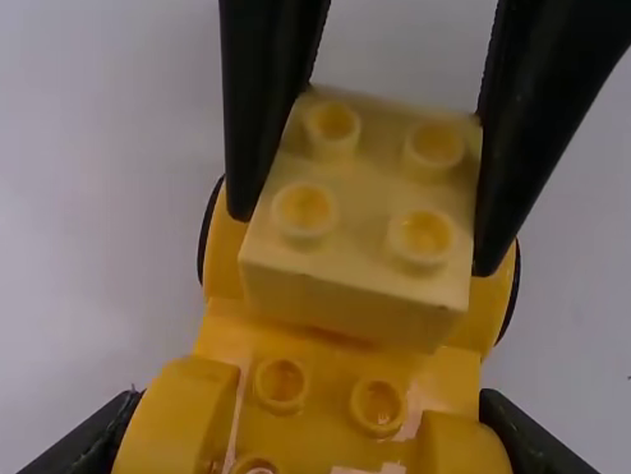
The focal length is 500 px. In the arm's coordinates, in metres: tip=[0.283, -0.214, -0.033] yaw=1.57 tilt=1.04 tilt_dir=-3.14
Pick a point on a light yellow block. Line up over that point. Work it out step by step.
Light yellow block: at (357, 248)
Spot straight below the gripper: (298, 421)
Error right in the image ~ 0.009 m
Error up in the image ~ 0.015 m
Image right, in the arm's axes = (cos(yaw), sin(yaw)) = (cos(1.57), sin(1.57)) = (0.001, 1.000)
Image up, in the arm's axes = (-sin(yaw), cos(yaw)) = (-1.000, 0.001)
Move = error right * image right + error up * image up = 0.009 * (0.001, 1.000) + 0.015 * (-1.000, 0.001) = (-0.015, 0.009) m
Goal = tip + move = (0.283, -0.214) + (-0.015, 0.009) = (0.268, -0.205) m
Length of the move = sqrt((-0.015)**2 + 0.009**2) = 0.017 m
Lined up to begin with (within 0.02 m)? 0.017 < 0.02, so yes
